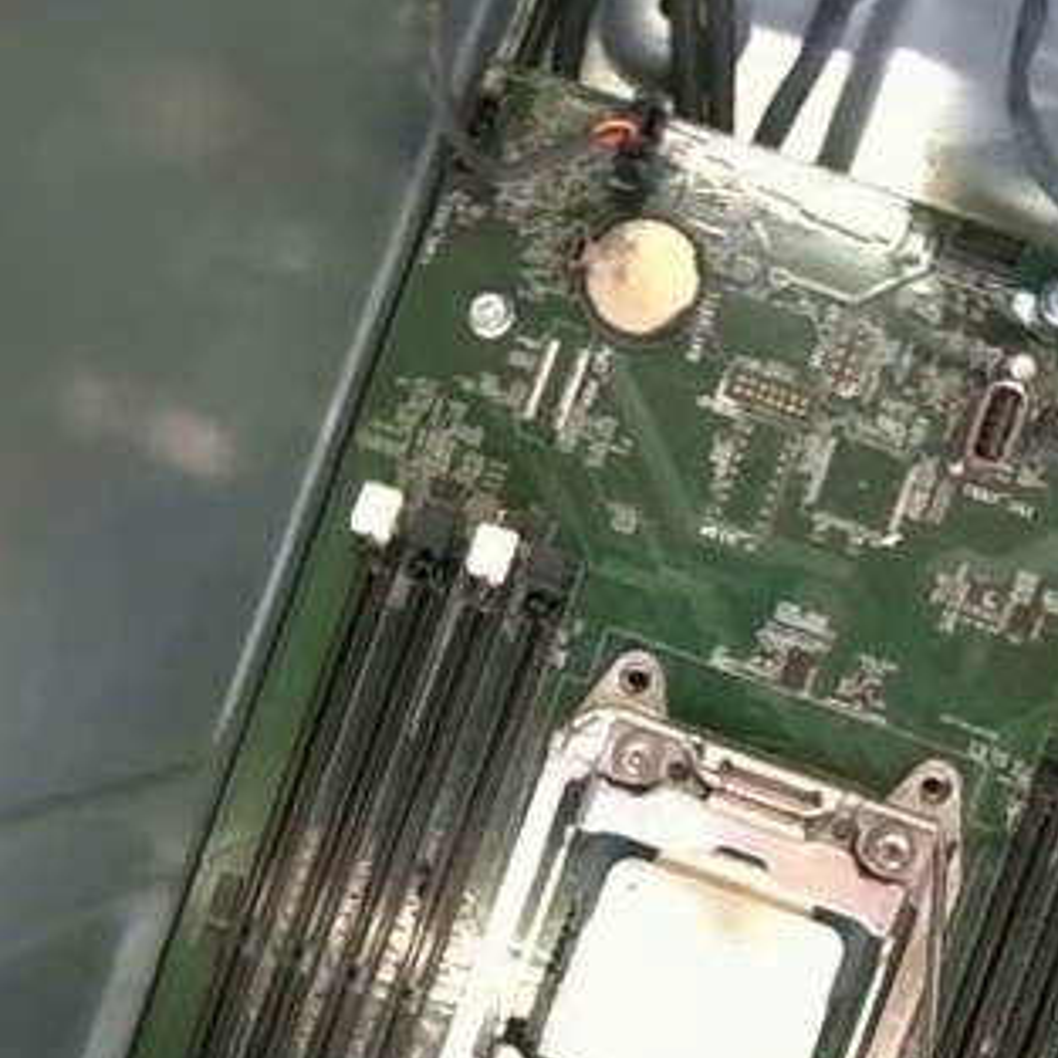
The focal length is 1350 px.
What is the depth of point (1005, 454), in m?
0.22
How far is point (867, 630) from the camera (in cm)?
23.6
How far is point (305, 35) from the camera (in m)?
0.17
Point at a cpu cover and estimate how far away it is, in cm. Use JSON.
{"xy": [745, 809], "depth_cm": 23.1}
